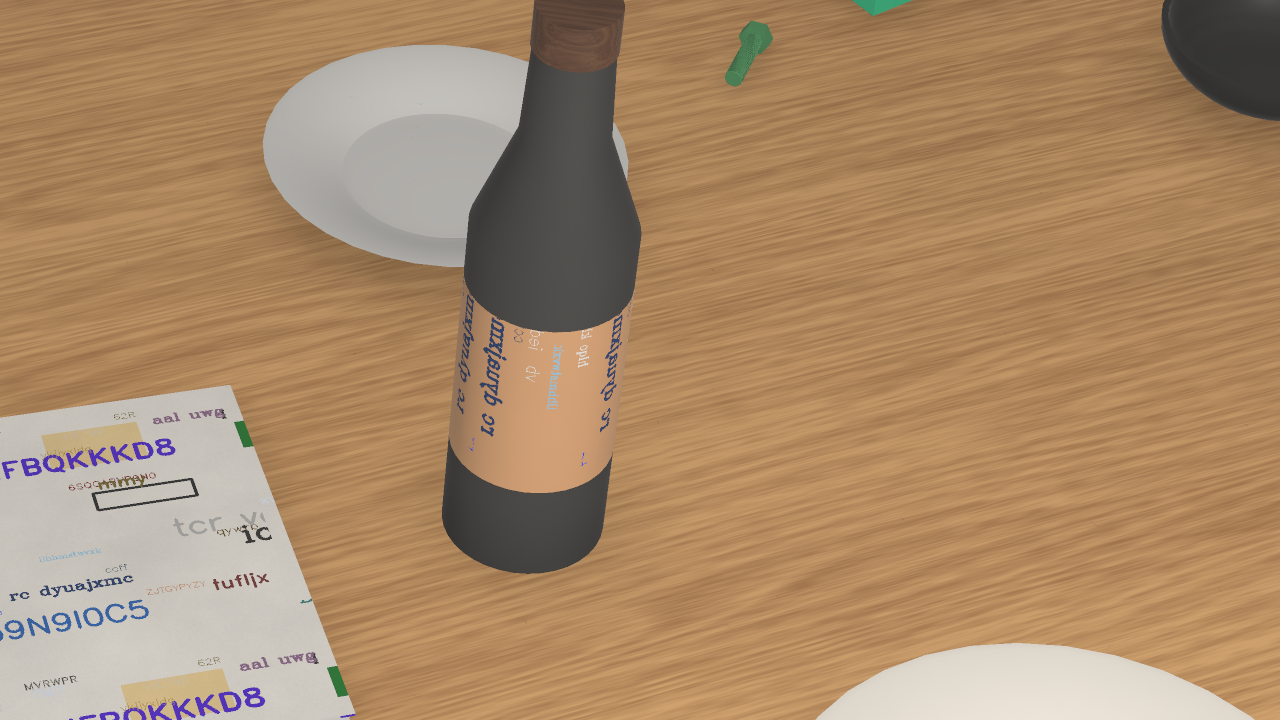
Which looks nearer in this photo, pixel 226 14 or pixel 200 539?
pixel 200 539

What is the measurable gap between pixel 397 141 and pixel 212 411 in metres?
0.193

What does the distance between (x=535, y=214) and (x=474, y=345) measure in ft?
0.212

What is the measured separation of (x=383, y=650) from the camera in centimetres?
125.8

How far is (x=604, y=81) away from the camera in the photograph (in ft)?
3.863

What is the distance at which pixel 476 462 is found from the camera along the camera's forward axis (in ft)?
4.166

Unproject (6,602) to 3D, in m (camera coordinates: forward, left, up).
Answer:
(1.244, 0.221, -0.085)

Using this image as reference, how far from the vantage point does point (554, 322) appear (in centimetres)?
121.9

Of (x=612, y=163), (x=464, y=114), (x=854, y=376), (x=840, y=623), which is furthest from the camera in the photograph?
(x=464, y=114)

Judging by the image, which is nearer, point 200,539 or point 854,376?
point 200,539

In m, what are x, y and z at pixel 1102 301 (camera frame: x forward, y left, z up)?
(1.452, -0.189, 0.024)

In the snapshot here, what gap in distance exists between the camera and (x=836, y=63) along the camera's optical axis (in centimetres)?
156.1

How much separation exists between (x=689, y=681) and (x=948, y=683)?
91 mm

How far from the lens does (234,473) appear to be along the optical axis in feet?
4.285

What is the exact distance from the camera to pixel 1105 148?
1.533 meters

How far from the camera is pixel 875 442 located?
4.497 ft

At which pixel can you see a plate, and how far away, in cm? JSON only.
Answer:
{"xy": [398, 146], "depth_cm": 147.6}

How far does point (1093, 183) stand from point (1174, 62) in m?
0.081
